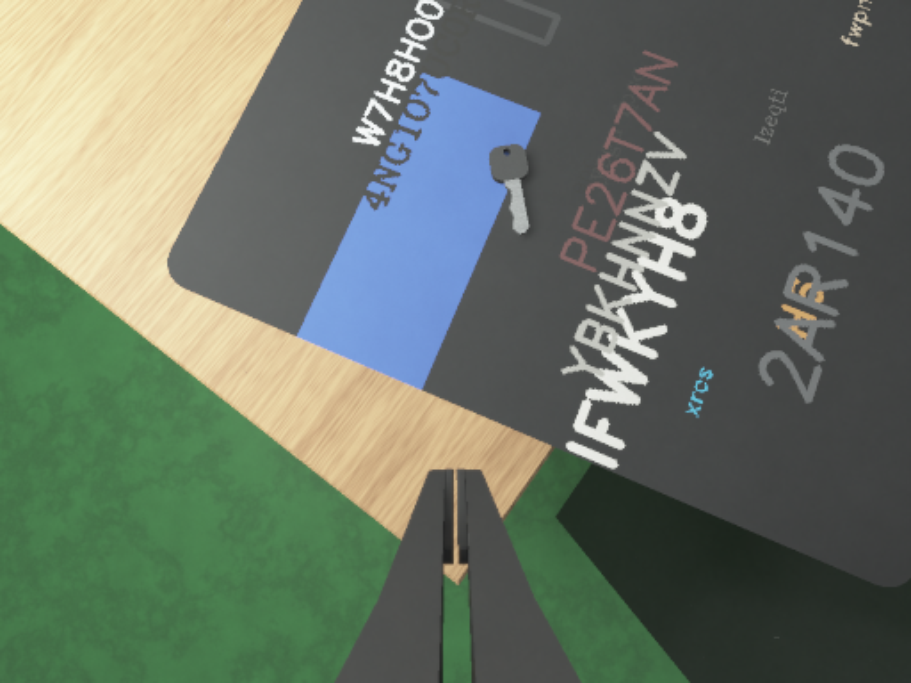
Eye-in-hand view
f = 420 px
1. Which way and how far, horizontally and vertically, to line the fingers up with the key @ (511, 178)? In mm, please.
Right: 31 millimeters and up: 66 millimeters
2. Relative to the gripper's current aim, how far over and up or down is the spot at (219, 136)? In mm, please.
Left: 128 millimeters and up: 86 millimeters
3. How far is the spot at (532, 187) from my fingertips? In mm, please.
About 165 millimeters
